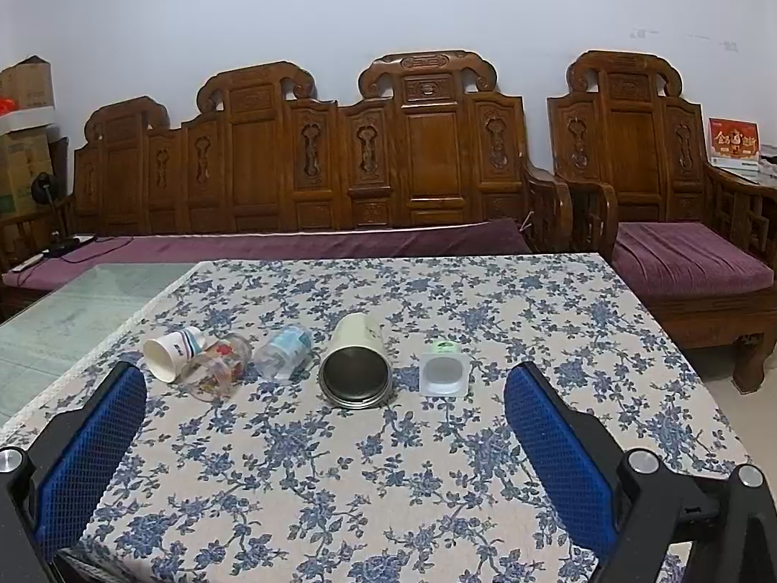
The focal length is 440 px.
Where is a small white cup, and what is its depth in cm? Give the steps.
Position in the image: (443, 373)
Endpoints: (419, 368), (468, 370)
Span in the image = √((468 - 419)² + (370 - 368)²) = 49 px
Physical span ≈ 6.2 cm
Distance = focal length × physical span / span in the image = 440 × 6.2 / 49 = 55.7 cm
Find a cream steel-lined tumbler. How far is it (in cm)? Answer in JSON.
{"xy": [357, 360], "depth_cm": 53.2}
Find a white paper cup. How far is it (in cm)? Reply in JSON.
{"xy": [172, 351], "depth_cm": 61.5}
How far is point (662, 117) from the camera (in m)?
1.307
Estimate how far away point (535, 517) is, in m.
0.328
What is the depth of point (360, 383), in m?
0.534
